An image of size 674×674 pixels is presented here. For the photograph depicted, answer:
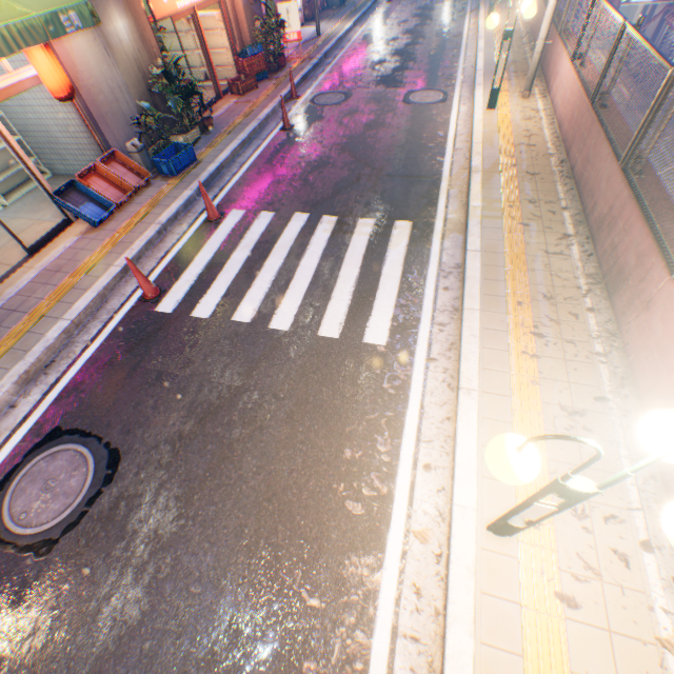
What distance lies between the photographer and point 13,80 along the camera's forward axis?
6.18 metres

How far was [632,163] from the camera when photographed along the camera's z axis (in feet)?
15.9

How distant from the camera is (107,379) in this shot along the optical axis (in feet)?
16.7

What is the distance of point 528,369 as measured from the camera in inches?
169

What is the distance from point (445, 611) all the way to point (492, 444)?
81.9 inches

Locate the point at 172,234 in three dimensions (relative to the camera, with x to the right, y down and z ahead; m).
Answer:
(-3.59, -2.24, 7.34)

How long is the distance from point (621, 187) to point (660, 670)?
5547 millimetres

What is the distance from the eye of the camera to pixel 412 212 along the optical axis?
7055 mm

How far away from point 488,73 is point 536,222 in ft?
27.8

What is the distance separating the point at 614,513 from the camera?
3.28 m

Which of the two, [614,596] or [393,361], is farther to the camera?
[393,361]

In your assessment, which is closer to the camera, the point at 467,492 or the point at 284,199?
the point at 467,492

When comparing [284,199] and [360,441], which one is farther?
[284,199]

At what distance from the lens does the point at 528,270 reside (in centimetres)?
541

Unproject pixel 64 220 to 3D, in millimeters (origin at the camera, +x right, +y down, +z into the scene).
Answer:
(-6037, -2580, 7473)

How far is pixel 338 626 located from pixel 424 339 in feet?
11.5

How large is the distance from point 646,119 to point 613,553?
538 centimetres

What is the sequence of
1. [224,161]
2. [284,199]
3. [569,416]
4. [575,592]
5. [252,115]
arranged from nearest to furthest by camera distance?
[575,592]
[569,416]
[284,199]
[224,161]
[252,115]

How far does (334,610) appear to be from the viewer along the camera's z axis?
318cm

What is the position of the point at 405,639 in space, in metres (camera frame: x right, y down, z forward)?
(0.61, 2.70, 3.00)

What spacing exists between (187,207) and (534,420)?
8.09 m

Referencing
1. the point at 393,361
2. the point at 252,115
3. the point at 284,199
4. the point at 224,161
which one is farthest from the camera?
the point at 252,115

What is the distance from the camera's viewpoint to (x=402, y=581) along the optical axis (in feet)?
10.7
